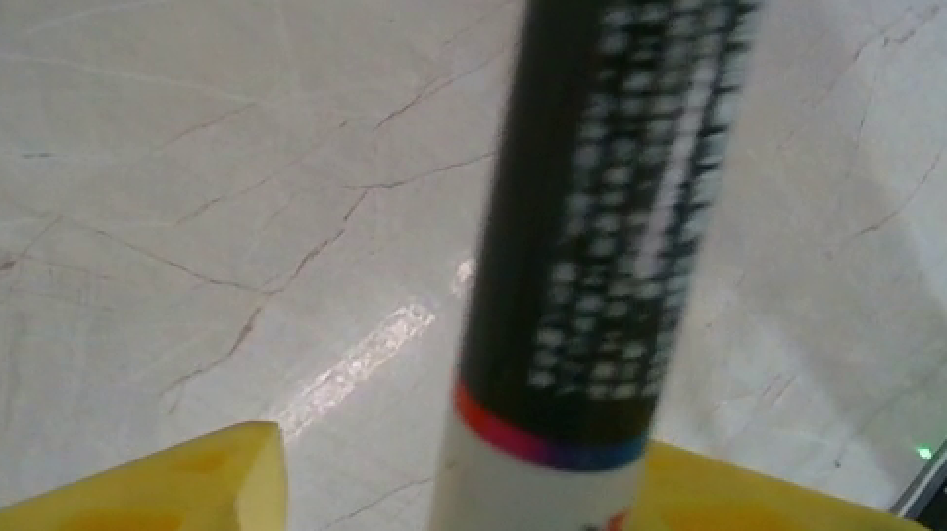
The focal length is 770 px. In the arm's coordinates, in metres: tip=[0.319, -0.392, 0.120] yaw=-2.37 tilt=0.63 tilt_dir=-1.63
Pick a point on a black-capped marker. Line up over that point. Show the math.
Black-capped marker: at (638, 149)
Spot straight below the gripper: (213, 306)
Error right in the image ~ -0.008 m, after correcting for the viewing angle (in raw pixels, the point is right of the landing spot)
Error up in the image ~ 0.038 m
Image right, in the arm's axes = (cos(yaw), sin(yaw)) = (cos(-2.37), sin(-2.37)) = (-0.717, -0.697)
Image up, in the arm's axes = (-sin(yaw), cos(yaw)) = (0.697, -0.717)
Move = error right * image right + error up * image up = -0.008 * (-0.717, -0.697) + 0.038 * (0.697, -0.717) = (0.032, -0.022) m
Goal = tip + move = (0.319, -0.392) + (0.032, -0.022) = (0.351, -0.414) m
Length of the move = sqrt(0.032**2 + (-0.022)**2) = 0.039 m
Lined up before the move (within 0.02 m)? 0.039 >= 0.02, so no
